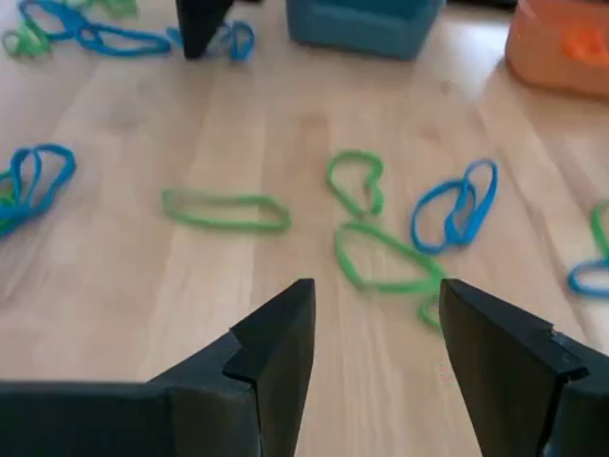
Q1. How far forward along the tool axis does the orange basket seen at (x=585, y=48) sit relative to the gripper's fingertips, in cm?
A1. Measured along the approach axis, the fingertips are short of the orange basket seen at (x=585, y=48) by 36.0 centimeters.

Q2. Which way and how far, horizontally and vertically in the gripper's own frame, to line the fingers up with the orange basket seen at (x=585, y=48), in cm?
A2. Aligning the claw with the orange basket seen at (x=585, y=48) in the end effector's frame takes 23.7 centimeters right and 9.0 centimeters up.

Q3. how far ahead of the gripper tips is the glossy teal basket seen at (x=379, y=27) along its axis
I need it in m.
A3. The approach-axis offset between the TCP and the glossy teal basket seen at (x=379, y=27) is 0.331 meters.

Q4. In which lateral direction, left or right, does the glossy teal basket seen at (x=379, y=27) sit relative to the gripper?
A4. To grasp the glossy teal basket seen at (x=379, y=27), the jaws have to slide right.

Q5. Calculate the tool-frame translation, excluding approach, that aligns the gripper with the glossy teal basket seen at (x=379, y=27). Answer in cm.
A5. The in-plane displacement from the gripper axis to the glossy teal basket seen at (x=379, y=27) amounts to 2.4 centimeters right and 10.5 centimeters up.

